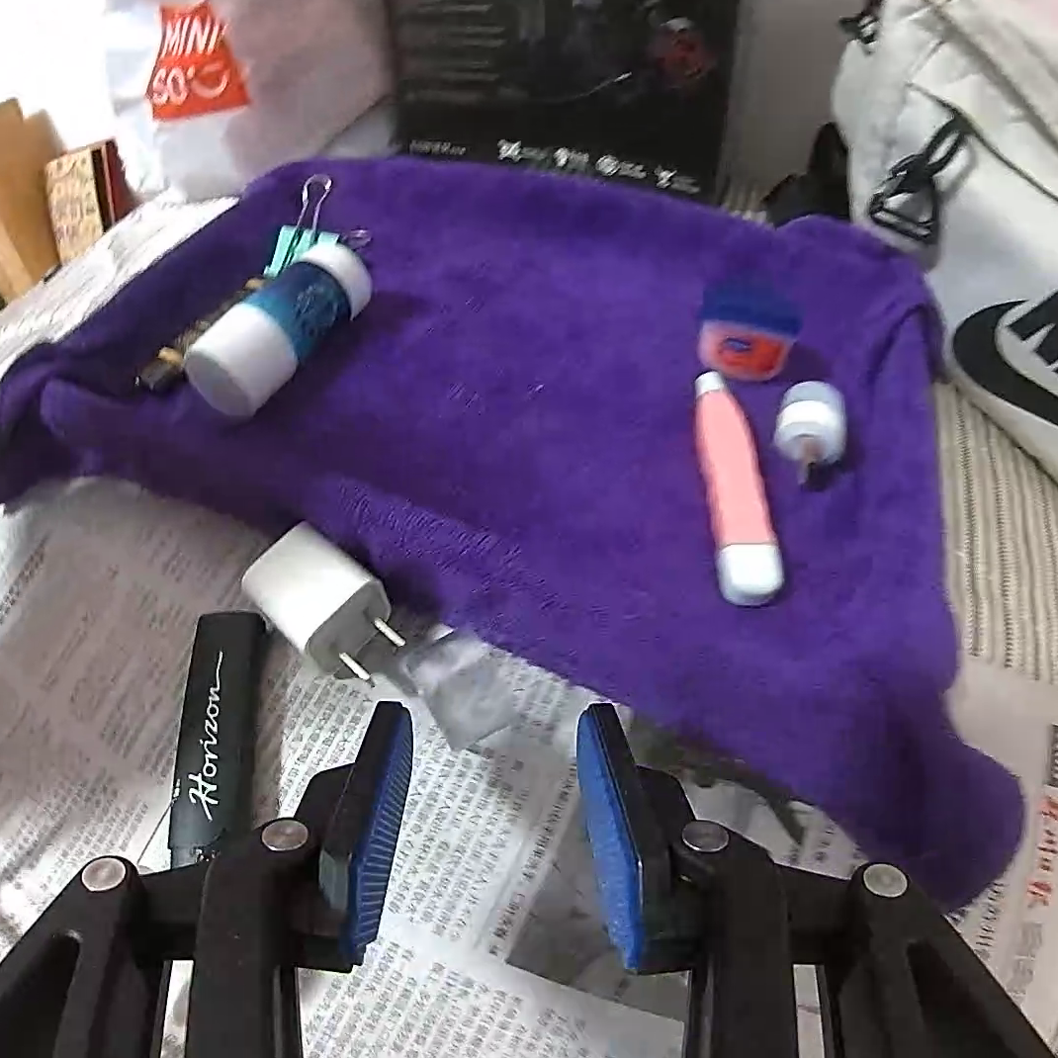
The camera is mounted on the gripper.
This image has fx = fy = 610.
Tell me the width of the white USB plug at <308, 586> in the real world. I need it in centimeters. roughly 3.7 cm
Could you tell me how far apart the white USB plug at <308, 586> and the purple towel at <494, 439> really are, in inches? roughly 3.3 in
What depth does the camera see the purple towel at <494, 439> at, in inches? roughly 7.8 in
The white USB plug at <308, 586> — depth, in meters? roughly 0.148 m
